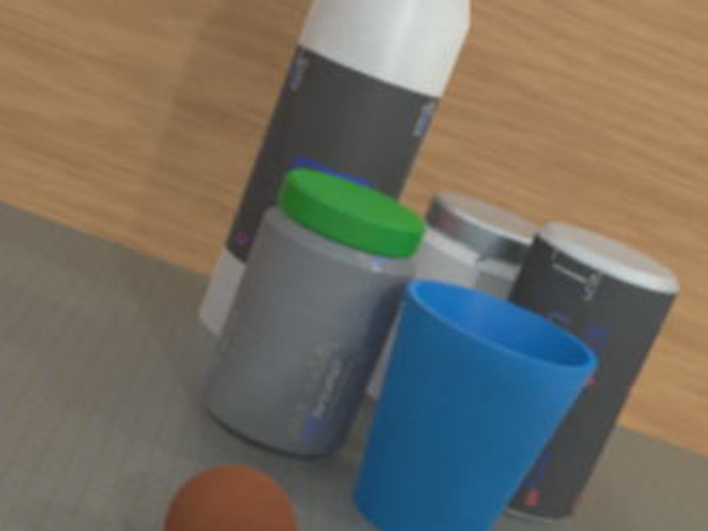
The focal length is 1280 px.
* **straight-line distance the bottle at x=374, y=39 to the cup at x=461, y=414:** 20.6 cm
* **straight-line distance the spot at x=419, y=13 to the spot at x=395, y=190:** 8.9 cm
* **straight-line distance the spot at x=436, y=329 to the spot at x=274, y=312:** 7.4 cm
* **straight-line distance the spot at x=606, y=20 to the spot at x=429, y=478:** 40.9 cm
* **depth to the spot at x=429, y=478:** 48.7 cm
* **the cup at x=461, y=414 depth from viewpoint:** 47.6 cm
